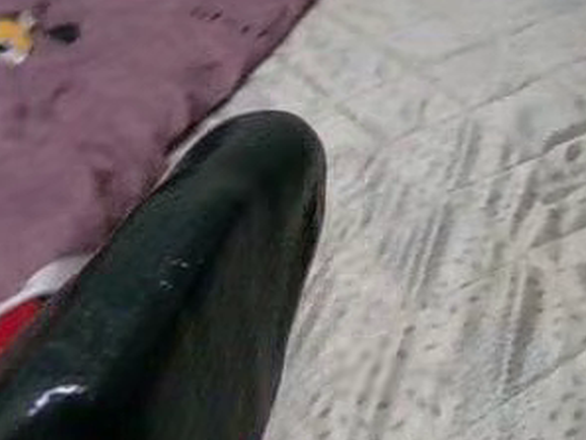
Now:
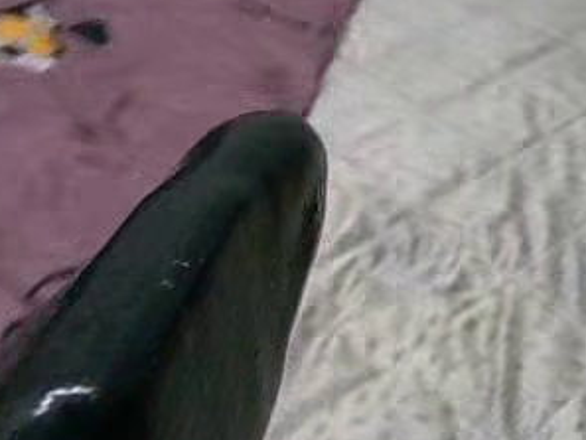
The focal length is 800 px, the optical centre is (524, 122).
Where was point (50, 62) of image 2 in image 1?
[24, 56]
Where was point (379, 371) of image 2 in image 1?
hidden
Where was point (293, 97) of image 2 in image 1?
[213, 89]
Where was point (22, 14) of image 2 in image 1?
[16, 18]
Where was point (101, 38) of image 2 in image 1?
[71, 37]
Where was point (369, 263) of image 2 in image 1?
hidden
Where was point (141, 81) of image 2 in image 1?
[86, 72]
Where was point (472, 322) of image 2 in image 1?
hidden
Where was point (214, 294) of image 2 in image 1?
on the gripper
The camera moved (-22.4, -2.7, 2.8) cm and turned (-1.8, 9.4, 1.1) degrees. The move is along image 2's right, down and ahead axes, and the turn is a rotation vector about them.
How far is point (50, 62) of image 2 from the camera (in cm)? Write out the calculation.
Match in image 1: (24, 56)
Lens distortion: small
With the camera's turn undone = (24, 56) rotated by (1.8, -9.4, -1.1) degrees = (-185, 33)
Parallax in x = -185 - 50 = -235 px
Pixels from centre = -185 - 524 = -709 px
Depth = (focal length * move right - pixels from centre * move ahead) / parallax = (800 * (-22.4) - (-709) * 2.8) / (-235) = (-17920 - (-1985.2)) / (-235) = -15934.8 / (-235) = 67.8 cm
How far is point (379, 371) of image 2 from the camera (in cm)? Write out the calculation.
Match in image 1: hidden, so can't triangulate
Depth ≈ 48.3 cm
